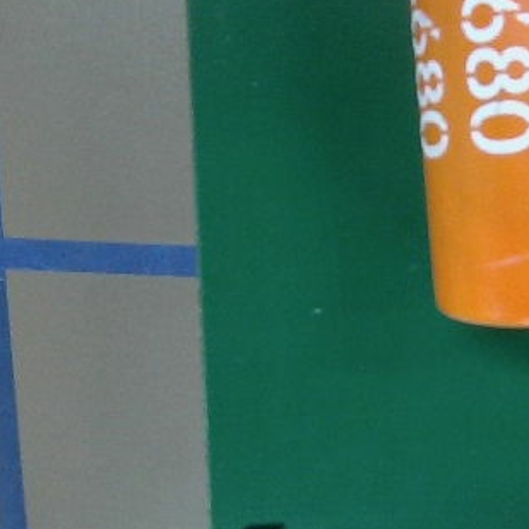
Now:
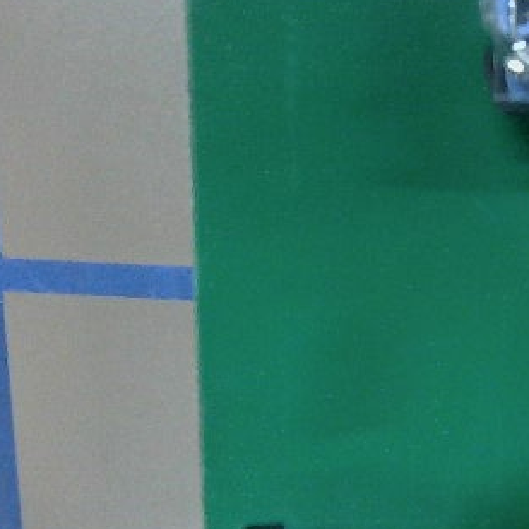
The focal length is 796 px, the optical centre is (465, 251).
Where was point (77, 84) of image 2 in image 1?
[76, 74]
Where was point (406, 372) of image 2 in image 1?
[388, 332]
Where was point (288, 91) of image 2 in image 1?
[282, 82]
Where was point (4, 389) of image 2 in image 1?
[6, 361]
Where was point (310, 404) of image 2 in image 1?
[302, 363]
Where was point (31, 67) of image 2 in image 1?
[32, 58]
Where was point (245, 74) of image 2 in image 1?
[244, 67]
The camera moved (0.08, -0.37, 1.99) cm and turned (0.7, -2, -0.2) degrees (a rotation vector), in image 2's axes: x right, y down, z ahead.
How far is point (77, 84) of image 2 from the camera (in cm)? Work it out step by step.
Same point in image 1: (76, 74)
Lens distortion: small
Without the rotation = (76, 74) rotated by (-0.7, 2, 0.2) degrees = (111, 86)
Shift in x = 111 − 77 = 34 px
Pixels from centre = 111 − 465 = -354 px
Depth = (focal length × move right − pixels from centre × move ahead) / shift = (796 × 0.08 − (-354) × 1.99) / 34 = (63.68 − (-704.46)) / 34 = 768.14 / 34 = 22.6 cm
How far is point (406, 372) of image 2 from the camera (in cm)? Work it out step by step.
Same point in image 1: (388, 332)
Lens distortion: small
Without the rotation = (388, 332) rotated by (-0.7, 2, 0.2) degrees = (416, 341)
Shift in y = 341 − 372 = -31 px
Pixels from centre = 341 − 251 = 90 px
Depth = (focal length × move down − pixels from centre × move ahead) / shift = (796 × (-0.37) − 90 × 1.99) / (-31) = (-294.52 − 179.1) / (-31) = -473.62 / (-31) = 15.3 cm
